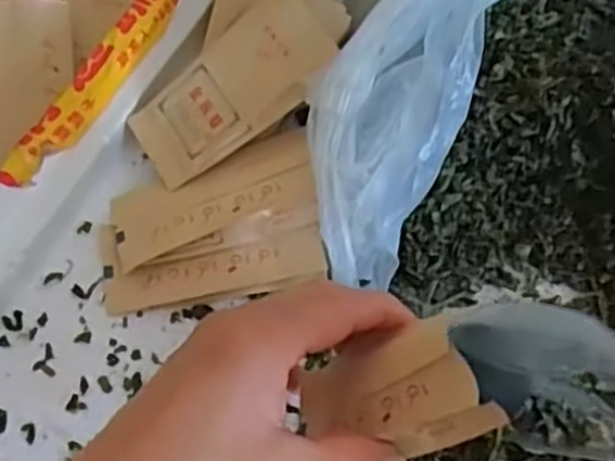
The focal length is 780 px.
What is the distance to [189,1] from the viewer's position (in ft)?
1.497

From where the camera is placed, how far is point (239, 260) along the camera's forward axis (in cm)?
38.6

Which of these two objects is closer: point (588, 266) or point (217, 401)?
point (217, 401)

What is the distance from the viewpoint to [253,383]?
0.269 meters

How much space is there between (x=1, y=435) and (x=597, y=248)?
0.307 metres

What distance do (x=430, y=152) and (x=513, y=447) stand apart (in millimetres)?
140

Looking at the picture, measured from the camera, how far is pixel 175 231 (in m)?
0.383

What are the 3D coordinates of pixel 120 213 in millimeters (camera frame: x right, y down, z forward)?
(-97, -9, 403)

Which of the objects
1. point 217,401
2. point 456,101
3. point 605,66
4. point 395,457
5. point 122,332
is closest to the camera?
point 217,401

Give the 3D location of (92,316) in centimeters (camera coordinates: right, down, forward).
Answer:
(-10.6, 4.2, 37.7)

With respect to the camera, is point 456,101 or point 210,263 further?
point 210,263

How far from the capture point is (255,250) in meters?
0.387

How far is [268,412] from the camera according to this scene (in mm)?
269

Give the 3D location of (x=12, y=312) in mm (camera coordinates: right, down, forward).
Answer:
(-143, 40, 369)

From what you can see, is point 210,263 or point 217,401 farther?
point 210,263

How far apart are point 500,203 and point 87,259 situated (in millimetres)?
217

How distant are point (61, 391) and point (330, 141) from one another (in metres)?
0.171

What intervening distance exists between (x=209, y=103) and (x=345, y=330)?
0.165m

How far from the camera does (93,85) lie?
413 millimetres

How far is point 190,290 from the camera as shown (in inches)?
15.11

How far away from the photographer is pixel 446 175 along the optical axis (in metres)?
0.407

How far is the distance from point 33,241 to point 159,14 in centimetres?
15.5

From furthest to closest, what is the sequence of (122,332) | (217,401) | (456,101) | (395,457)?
(122,332)
(456,101)
(395,457)
(217,401)
